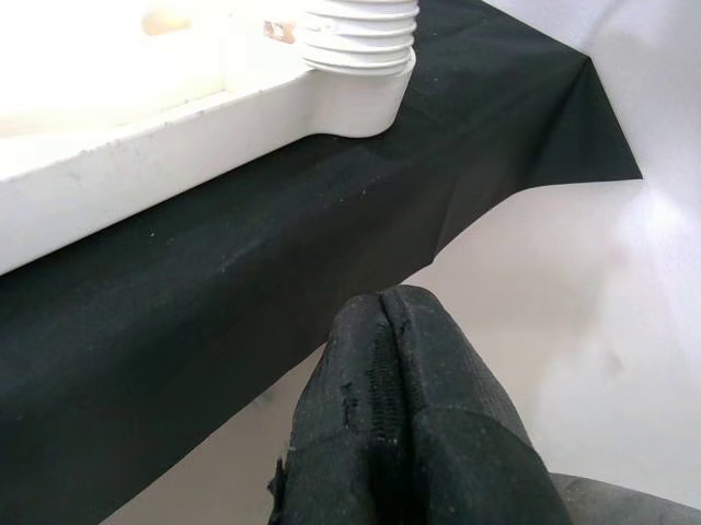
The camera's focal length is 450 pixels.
Point column 467, row 97 lies at roughly 31.4 centimetres from the camera.
Point column 357, row 350 lies at roughly 7.1 centimetres from the camera.
Point column 43, row 298 lies at roughly 16.6 centimetres from the camera.
Point column 608, row 89 lies at roughly 37.2 centimetres from the camera.
Point column 405, row 290 lies at roughly 9.0 centimetres from the camera.
Point column 346, row 214 lies at roughly 23.6 centimetres from the camera.
A straight line from point column 43, row 298 to point column 357, row 350 would be 15.2 centimetres long.
